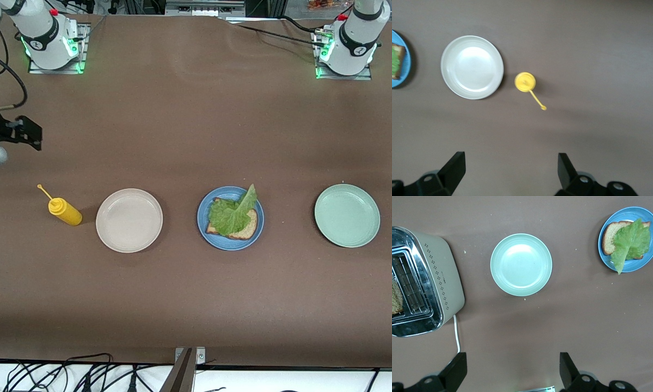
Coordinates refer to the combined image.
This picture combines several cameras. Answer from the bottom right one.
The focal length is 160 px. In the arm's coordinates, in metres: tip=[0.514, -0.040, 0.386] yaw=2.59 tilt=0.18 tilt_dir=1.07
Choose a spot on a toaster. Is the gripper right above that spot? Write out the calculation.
Toaster: at (441, 273)
Where the gripper would land: (519, 283)
Error right in the image ≈ -0.197 m
Error up in the image ≈ 0.055 m
Image right, in the arm's axes = (cos(yaw), sin(yaw)) = (cos(2.59), sin(2.59)) = (-0.852, 0.524)
Image up, in the arm's axes = (-sin(yaw), cos(yaw)) = (-0.524, -0.852)
Move = error right × image right + error up × image up = -0.197 × (-0.852, 0.524) + 0.055 × (-0.524, -0.852) = (0.139, -0.150) m
New position = tip + move = (0.514, -0.040) + (0.139, -0.150) = (0.653, -0.190) m
Length of the move = √(0.139² + (-0.150)²) = 0.205 m
Lined up (within 0.02 m)? 0.205 ≥ 0.02, so no
